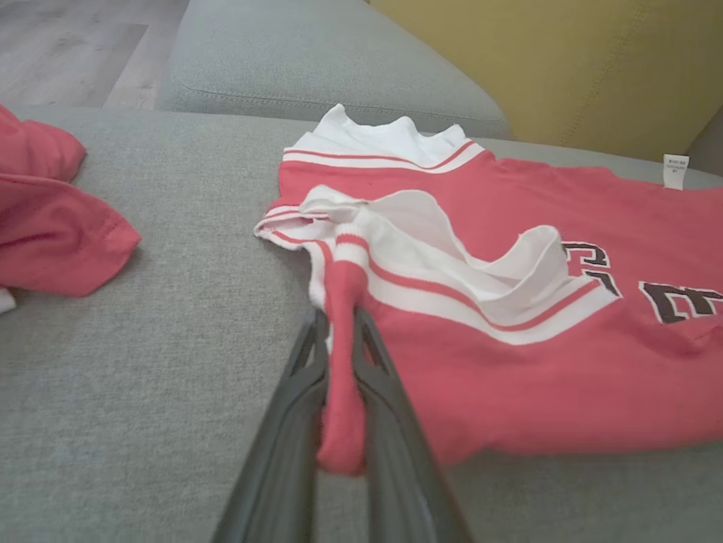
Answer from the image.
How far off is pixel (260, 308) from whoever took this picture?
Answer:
about 6.5 inches
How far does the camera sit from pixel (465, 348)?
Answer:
about 5.2 inches
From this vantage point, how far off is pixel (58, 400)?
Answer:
about 4.7 inches
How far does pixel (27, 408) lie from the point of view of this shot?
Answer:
about 4.6 inches
